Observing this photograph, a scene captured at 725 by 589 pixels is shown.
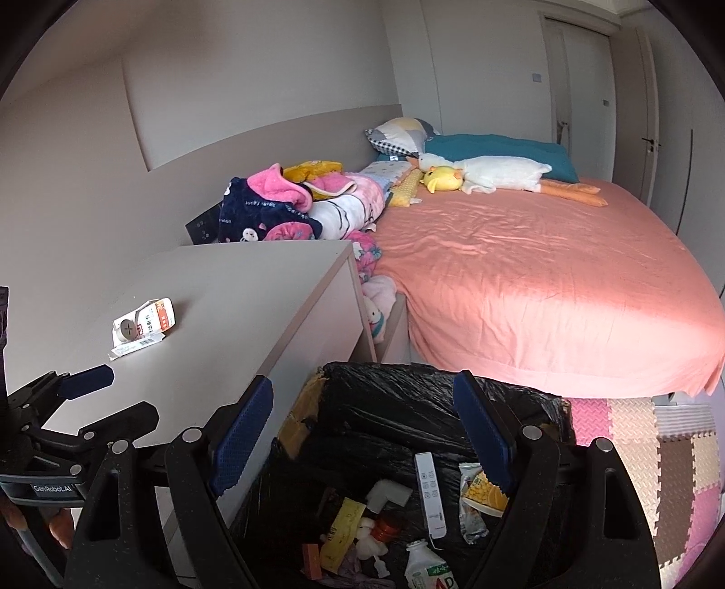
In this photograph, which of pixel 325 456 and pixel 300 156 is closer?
pixel 325 456

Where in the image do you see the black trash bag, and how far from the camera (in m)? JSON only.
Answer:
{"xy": [408, 408], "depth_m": 0.336}

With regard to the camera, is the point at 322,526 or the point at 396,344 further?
the point at 396,344

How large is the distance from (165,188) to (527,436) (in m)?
0.773

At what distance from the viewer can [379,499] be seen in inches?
13.91

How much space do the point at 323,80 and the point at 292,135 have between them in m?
0.470

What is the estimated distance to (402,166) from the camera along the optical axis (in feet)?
4.684

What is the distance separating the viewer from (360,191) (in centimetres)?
91.2

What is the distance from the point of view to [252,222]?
61.8 cm

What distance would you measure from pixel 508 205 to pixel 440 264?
0.611 m

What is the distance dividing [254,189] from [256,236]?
4.96 inches

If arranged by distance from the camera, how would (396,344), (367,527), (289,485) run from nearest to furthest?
(289,485)
(367,527)
(396,344)

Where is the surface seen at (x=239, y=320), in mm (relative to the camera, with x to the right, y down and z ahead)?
(-147, 19, 311)

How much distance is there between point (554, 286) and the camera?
26.21 inches

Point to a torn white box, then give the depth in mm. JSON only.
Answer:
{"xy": [143, 326], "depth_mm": 313}

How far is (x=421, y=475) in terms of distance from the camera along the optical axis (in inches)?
14.53

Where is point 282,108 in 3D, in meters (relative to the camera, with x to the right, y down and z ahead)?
(-0.311, -0.765, 0.852)

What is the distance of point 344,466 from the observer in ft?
1.268

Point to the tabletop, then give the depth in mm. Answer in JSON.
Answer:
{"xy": [236, 298], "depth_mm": 349}

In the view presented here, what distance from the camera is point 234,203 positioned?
0.623 m
